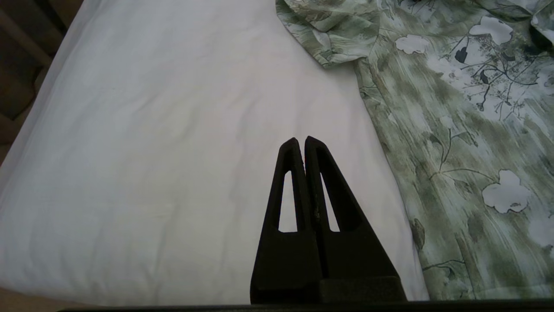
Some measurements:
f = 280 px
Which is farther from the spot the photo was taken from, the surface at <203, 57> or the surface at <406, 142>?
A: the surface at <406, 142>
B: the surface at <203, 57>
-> B
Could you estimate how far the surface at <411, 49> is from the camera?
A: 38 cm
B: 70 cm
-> A
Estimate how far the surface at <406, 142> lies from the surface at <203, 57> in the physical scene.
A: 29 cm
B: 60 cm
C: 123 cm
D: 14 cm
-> A
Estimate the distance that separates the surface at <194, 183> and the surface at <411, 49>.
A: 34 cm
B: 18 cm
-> A
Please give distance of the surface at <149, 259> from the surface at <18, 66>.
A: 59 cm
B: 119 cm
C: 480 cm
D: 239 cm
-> B
